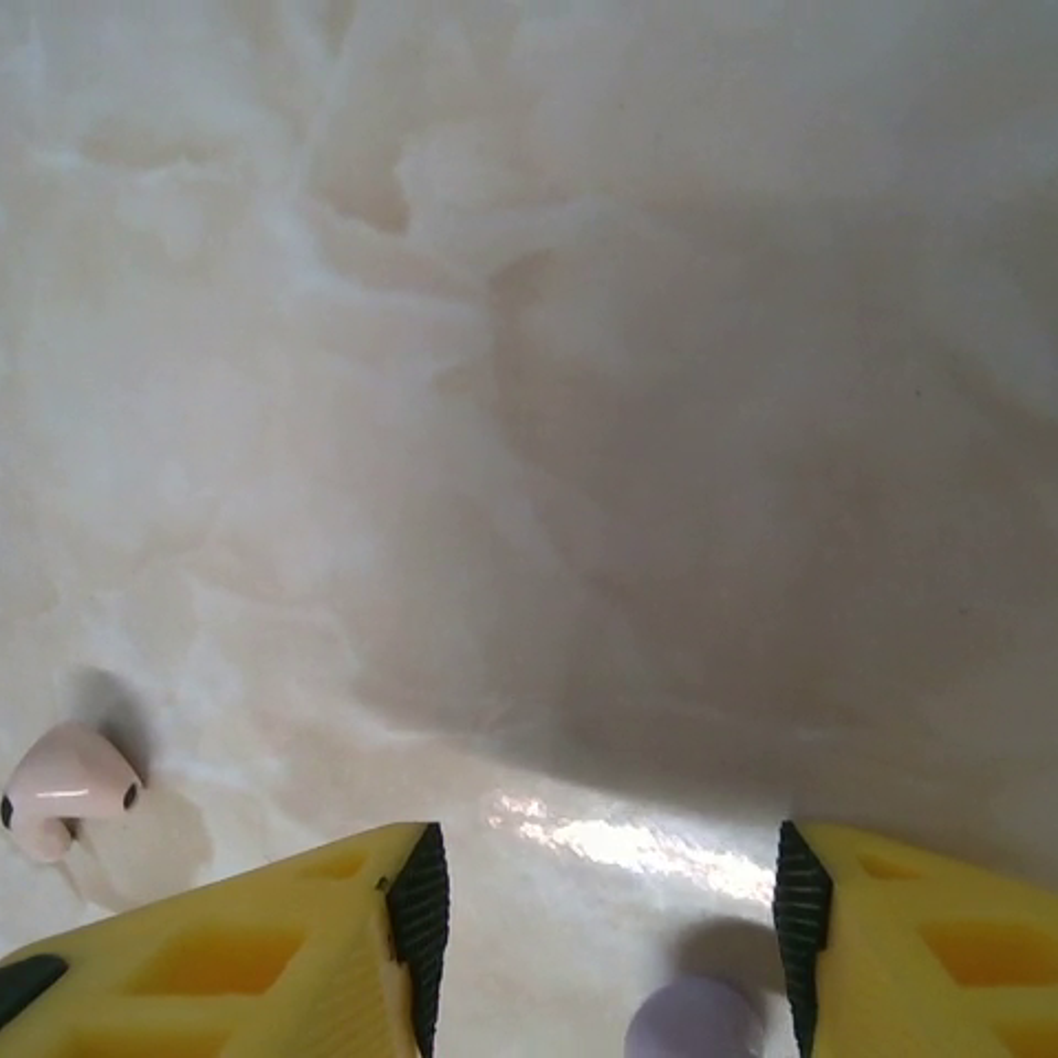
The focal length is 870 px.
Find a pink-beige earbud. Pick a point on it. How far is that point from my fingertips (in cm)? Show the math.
Where the fingertips would meet: at (614, 865), depth ≈ 9.3 cm
Pink-beige earbud: at (71, 776), depth ≈ 12.4 cm
Forward = object depth - fingertip depth = 12.4 - 9.3 = 3.1 cm
Right of the fingertips ≈ -7.8 cm
Down from the fingertips ≈ -0.1 cm
Total distance = sqrt(forward^2 + right^2 + down^2) = sqrt(3.1^2 + (-7.8)^2 + (-0.1)^2) = 8.4 cm
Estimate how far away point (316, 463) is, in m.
0.107
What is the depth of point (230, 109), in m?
0.101
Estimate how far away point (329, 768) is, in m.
0.117
